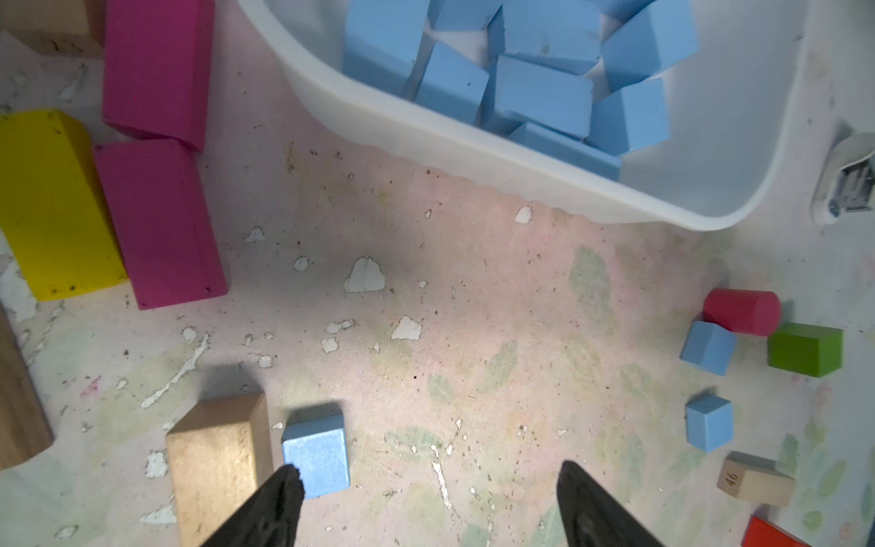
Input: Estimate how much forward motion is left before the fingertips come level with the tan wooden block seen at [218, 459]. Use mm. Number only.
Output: 19
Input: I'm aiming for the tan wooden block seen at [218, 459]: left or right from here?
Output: left
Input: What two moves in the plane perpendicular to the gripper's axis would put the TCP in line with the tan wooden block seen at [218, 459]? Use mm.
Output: left by 84, then down by 22
